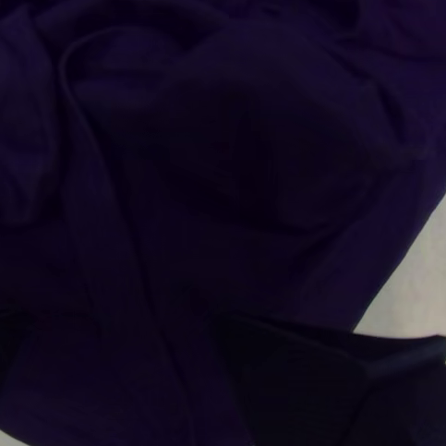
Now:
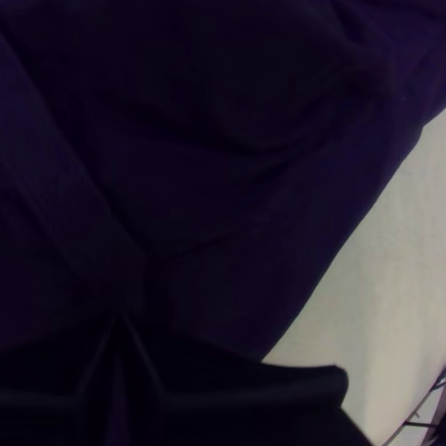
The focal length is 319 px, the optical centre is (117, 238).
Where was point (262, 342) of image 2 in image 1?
hidden
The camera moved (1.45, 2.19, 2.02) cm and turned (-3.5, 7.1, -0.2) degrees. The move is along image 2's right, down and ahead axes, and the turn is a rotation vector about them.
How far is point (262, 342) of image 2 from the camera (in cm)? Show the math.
Same point in image 1: hidden, so can't triangulate
Depth: about 13.1 cm
